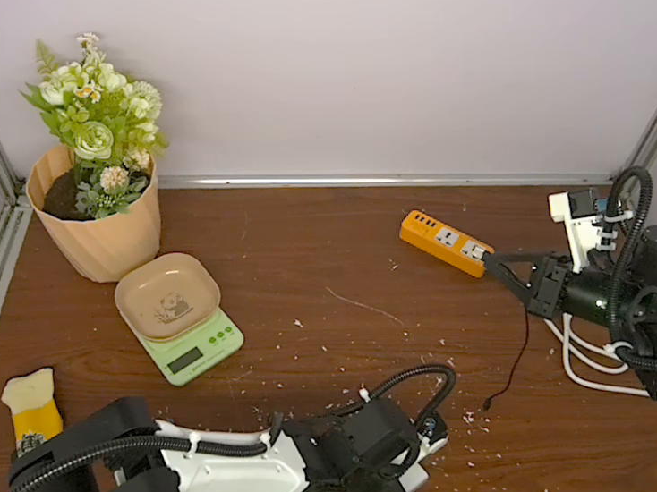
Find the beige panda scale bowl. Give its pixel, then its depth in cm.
(167, 294), 102.9 cm
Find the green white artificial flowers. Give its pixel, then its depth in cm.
(109, 123), 94.0 cm
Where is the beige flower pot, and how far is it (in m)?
(126, 245), 0.992 m
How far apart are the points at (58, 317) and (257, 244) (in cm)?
35.3
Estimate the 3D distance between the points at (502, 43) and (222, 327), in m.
0.65
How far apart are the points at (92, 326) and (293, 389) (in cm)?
34.1
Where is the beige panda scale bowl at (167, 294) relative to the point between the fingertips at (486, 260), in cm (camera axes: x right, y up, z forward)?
-43.1, -6.1, 23.6
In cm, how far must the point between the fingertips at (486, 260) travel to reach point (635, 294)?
18.6
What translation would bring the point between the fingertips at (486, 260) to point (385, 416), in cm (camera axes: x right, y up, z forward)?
-14.2, -15.9, -11.5
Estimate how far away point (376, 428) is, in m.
0.68
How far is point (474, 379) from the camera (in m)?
0.97
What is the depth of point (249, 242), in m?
1.16
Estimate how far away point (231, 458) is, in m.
0.55
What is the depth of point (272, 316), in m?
1.05
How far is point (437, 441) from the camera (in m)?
0.77
